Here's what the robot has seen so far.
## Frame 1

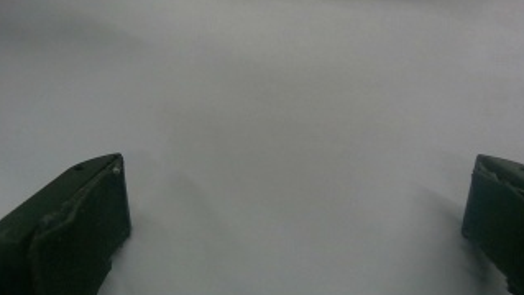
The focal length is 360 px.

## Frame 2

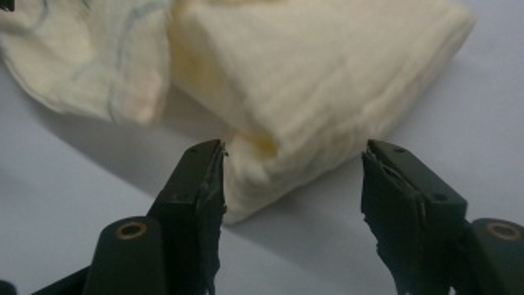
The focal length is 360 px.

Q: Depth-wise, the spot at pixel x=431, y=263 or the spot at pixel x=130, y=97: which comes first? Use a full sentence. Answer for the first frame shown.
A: The spot at pixel x=431, y=263 and the spot at pixel x=130, y=97 differ in depth, and the closer of them is the spot at pixel x=431, y=263.
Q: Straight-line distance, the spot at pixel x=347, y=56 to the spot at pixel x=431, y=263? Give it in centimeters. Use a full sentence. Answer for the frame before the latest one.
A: Taking depth into account, the spot at pixel x=347, y=56 and the spot at pixel x=431, y=263 are 7.8 centimeters apart.
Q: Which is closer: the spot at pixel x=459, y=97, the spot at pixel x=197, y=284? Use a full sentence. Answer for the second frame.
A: Checking the spot at pixel x=459, y=97 against the spot at pixel x=197, y=284, the one with less depth is the spot at pixel x=197, y=284.
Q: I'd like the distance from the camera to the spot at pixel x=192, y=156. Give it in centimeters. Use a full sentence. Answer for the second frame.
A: From where the picture was taken, the spot at pixel x=192, y=156 is about 9.1 centimeters away.
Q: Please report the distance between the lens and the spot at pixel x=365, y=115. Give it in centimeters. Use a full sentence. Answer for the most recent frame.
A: The distance between the lens and the spot at pixel x=365, y=115 is 12.2 centimeters.
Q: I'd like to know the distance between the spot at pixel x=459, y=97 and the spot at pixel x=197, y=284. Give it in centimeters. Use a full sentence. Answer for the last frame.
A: From the spot at pixel x=459, y=97 to the spot at pixel x=197, y=284 it is 14.2 centimeters.
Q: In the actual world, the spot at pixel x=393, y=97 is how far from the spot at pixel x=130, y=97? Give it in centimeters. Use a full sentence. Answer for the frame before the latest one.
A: Going straight from the spot at pixel x=393, y=97 to the spot at pixel x=130, y=97 covers 9.2 centimeters.
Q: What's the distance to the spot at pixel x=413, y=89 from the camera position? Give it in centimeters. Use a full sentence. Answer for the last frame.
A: The spot at pixel x=413, y=89 has a depth from the camera of 13.7 centimeters.
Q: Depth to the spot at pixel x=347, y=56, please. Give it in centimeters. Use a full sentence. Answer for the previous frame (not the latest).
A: The spot at pixel x=347, y=56 is at a depth of 13.5 centimeters.
